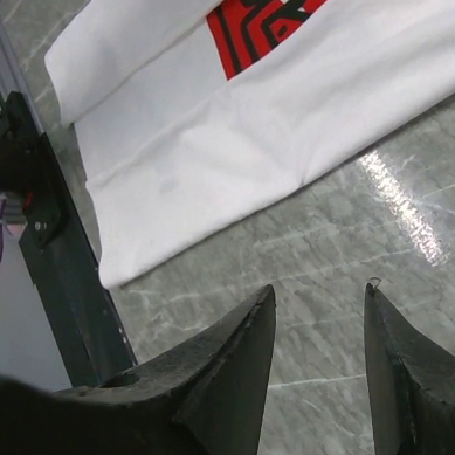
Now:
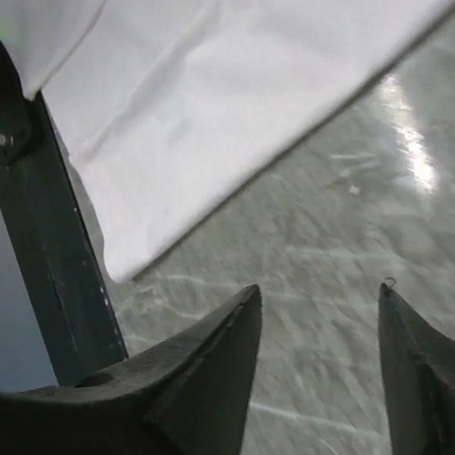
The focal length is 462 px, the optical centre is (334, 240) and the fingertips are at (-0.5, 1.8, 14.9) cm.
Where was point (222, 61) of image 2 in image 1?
[206, 145]
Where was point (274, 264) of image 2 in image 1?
[260, 275]
